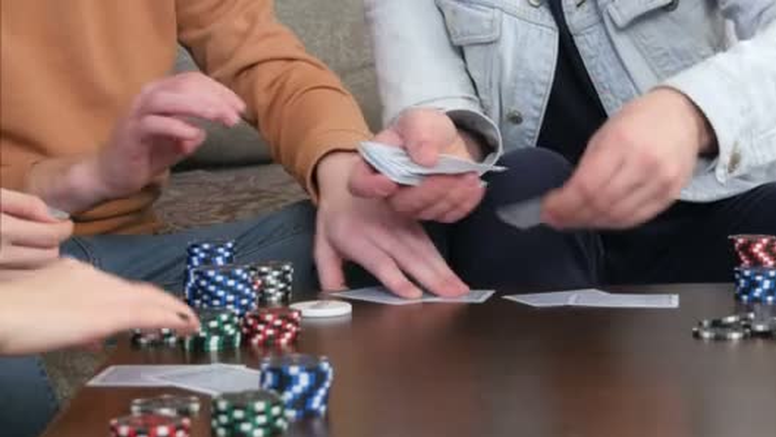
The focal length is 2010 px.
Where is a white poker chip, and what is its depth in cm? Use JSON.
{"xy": [323, 308], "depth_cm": 156.0}
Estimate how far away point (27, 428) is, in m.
1.594
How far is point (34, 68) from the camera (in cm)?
193.6
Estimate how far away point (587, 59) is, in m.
1.915
